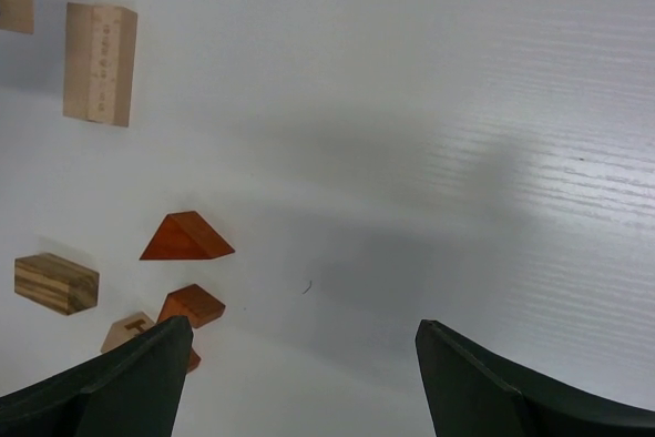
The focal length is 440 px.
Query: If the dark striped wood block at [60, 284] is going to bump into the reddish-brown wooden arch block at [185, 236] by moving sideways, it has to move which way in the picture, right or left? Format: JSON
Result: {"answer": "right"}
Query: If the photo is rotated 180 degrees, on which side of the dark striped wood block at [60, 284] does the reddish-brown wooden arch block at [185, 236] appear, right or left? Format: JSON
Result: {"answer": "left"}
